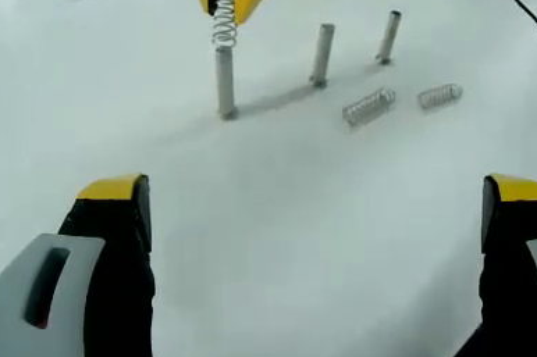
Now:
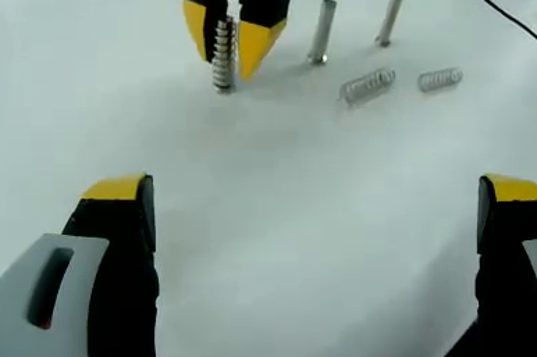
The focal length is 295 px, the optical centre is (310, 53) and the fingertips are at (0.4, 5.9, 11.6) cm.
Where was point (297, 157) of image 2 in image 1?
[299, 180]
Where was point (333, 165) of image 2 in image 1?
[335, 188]
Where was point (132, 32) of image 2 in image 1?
[136, 57]
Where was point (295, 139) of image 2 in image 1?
[296, 161]
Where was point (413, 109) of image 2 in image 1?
[414, 127]
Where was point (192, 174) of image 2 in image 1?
[194, 196]
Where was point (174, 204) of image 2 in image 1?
[173, 226]
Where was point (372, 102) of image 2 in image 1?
[372, 122]
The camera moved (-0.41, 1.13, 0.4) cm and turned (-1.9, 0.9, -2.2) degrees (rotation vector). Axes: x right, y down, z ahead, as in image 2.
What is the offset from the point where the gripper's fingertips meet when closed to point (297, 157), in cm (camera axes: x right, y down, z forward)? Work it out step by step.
Same point in image 1: (299, 180)
Lens distortion: too large to triangulate
Depth ≈ 17.3 cm
Right of the camera ≈ -0.8 cm
Down from the camera ≈ 6.4 cm
Offset = (right, down, depth) - fingertips = (-0.8, 6.4, 17.3) - (0.4, 5.9, 11.6) = (-1.2, 0.5, 5.7) cm
If I closed now, would that point be between the fingertips? no
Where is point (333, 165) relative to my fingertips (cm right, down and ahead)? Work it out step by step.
Same point in image 1: (335, 188)
Lens distortion: too large to triangulate
Depth ≈ 17.2 cm
Right of the camera ≈ 1.4 cm
Down from the camera ≈ 6.9 cm
Offset = (right, down, depth) - fingertips = (1.4, 6.9, 17.2) - (0.4, 5.9, 11.6) = (1.0, 1.0, 5.6) cm
If I closed now, would that point be between the fingertips? no
